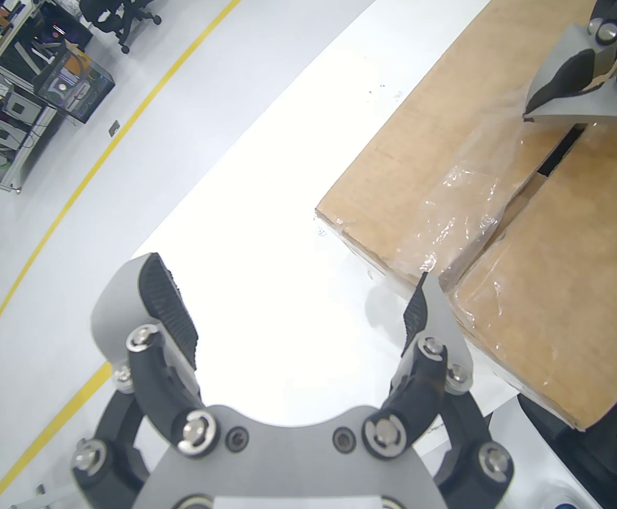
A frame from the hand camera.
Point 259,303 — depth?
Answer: 41.5 centimeters.
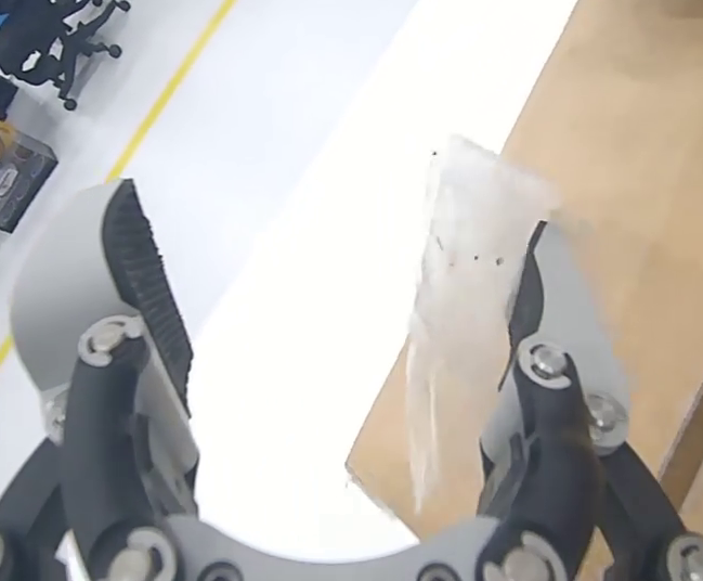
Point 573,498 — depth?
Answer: 7.6 centimeters.
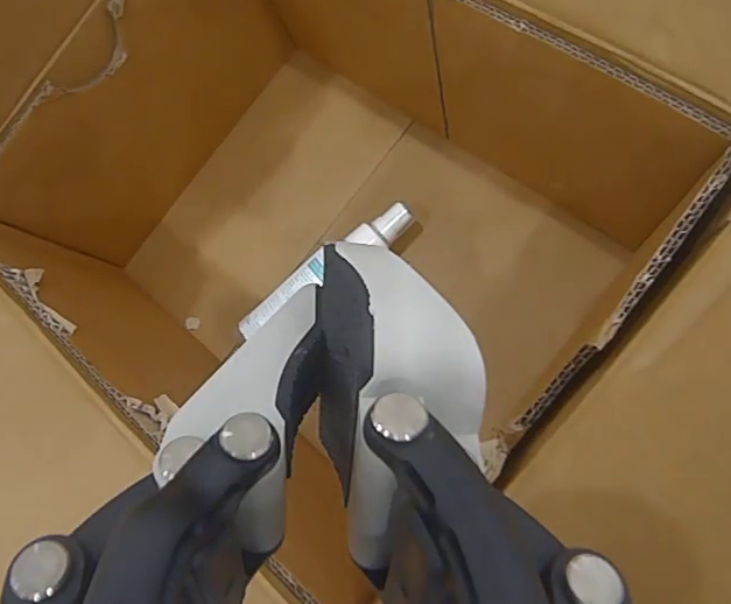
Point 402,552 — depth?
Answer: 8.6 centimeters.
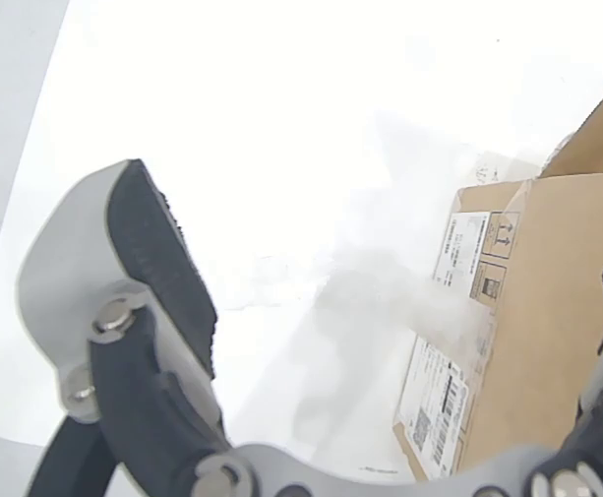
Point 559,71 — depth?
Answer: 43.4 centimeters.
